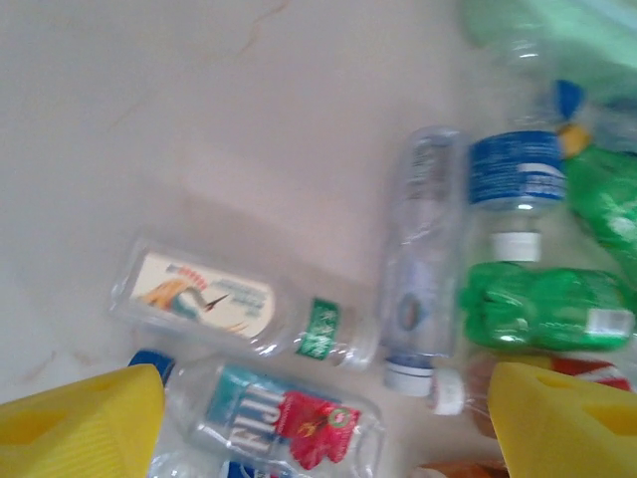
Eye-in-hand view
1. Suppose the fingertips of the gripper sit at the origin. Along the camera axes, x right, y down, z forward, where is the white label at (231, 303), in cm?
(-5.1, 0.2, 12.9)
